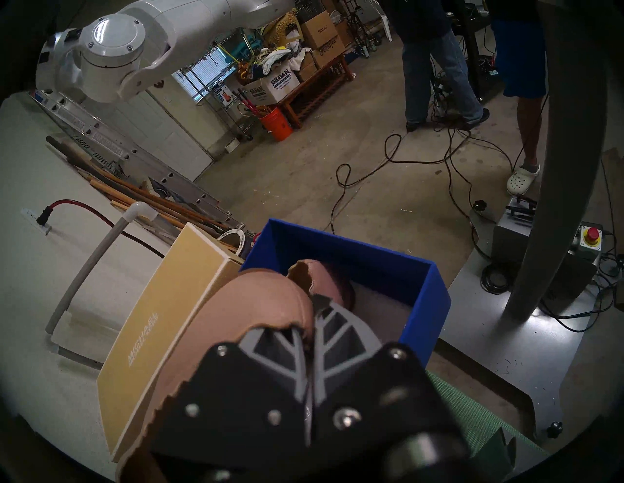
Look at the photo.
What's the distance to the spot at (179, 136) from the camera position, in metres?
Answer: It's roughly 3.398 metres from the lens.
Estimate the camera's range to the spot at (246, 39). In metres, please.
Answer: Roughly 2.847 metres.
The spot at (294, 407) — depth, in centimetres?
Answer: Estimated at 5.9 centimetres.
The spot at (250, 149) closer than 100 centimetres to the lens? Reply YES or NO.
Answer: NO
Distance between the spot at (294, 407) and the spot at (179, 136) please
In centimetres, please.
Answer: Around 423.2 centimetres.
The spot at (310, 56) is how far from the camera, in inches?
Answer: 101.8 inches from the camera.
